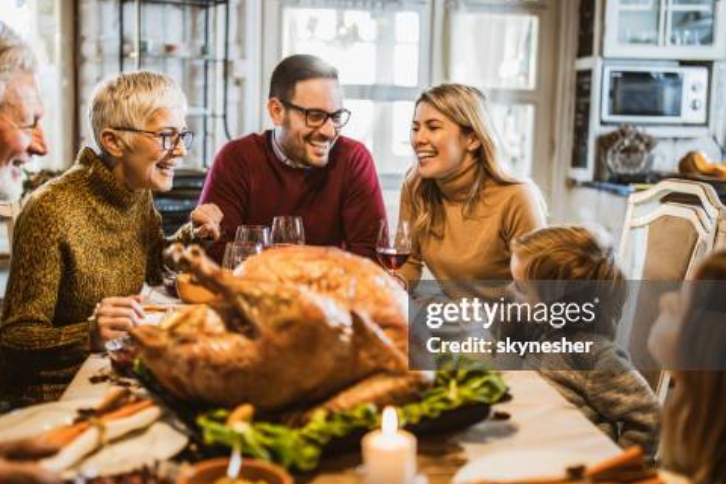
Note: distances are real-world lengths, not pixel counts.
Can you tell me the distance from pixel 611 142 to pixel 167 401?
414 centimetres

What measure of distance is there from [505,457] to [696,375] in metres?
0.28

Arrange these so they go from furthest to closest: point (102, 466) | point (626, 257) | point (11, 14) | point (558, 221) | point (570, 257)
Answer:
point (558, 221)
point (11, 14)
point (626, 257)
point (570, 257)
point (102, 466)

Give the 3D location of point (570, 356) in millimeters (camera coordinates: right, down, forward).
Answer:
(441, 242, 1727)

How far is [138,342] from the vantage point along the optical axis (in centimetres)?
115

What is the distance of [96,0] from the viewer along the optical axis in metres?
4.41

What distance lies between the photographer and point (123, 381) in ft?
4.73

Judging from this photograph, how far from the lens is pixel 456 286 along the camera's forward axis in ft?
8.04

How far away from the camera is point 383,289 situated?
1.24 meters

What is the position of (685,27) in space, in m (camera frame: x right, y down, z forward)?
(1.90, -1.26, 4.77)

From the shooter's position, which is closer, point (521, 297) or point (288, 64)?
point (521, 297)

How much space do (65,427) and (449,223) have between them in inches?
64.6

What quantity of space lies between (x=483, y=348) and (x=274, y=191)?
4.18ft

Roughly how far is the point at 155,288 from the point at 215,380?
1.27m

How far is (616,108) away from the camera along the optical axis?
4.76 meters

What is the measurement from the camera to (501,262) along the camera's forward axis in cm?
247

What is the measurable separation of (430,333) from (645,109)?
3.67m

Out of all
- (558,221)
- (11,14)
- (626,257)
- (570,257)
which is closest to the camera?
(570,257)

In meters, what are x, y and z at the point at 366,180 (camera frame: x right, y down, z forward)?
(0.01, -0.21, 2.80)

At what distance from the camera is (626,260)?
8.64 ft

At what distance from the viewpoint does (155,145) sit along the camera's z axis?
205 cm

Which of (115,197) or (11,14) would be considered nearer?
(115,197)

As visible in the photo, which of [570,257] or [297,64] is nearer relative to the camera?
[570,257]
